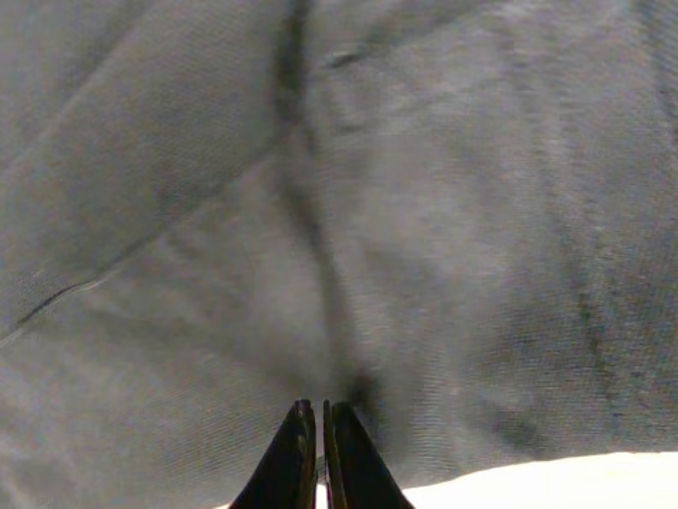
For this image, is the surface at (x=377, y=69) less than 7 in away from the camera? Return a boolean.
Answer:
True
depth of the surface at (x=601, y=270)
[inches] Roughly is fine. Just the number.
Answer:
3
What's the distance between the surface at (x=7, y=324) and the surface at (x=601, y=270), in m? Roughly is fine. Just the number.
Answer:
0.15
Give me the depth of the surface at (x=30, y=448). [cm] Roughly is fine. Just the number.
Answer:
14
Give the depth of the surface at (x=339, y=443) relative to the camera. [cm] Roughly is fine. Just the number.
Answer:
7
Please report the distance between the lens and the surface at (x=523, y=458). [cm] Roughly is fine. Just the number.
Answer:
10
